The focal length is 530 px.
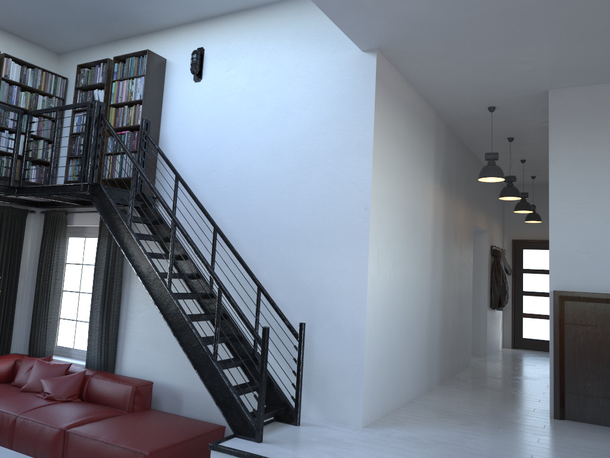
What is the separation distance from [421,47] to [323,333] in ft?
8.83

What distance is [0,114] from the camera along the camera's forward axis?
20.2 feet

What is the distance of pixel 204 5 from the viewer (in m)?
5.60

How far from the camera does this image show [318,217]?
486 cm

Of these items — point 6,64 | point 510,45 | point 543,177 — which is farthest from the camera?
point 543,177

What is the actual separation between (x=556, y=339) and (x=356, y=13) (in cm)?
361

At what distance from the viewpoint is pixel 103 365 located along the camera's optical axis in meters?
5.81

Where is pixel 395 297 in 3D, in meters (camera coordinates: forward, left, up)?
(5.16, -0.89, -0.88)

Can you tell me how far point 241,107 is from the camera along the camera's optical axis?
548 cm

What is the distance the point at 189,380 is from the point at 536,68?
15.0ft

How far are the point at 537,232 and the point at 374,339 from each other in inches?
288

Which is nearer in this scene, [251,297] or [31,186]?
[251,297]

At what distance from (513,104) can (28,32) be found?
5885 mm

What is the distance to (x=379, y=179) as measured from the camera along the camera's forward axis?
190 inches

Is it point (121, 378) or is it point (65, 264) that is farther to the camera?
point (65, 264)

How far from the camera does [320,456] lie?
3.65 meters

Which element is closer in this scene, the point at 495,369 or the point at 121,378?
the point at 121,378

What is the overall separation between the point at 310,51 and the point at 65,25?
124 inches

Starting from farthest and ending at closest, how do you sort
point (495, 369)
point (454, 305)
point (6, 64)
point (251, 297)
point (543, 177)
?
point (543, 177) > point (495, 369) > point (454, 305) > point (6, 64) > point (251, 297)

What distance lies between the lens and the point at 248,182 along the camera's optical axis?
530 centimetres

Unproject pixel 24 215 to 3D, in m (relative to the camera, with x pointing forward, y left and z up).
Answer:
(6.59, 3.50, -0.10)

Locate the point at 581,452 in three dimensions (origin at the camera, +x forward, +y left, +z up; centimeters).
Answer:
(407, -213, -189)

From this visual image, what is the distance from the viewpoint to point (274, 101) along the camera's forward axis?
208 inches
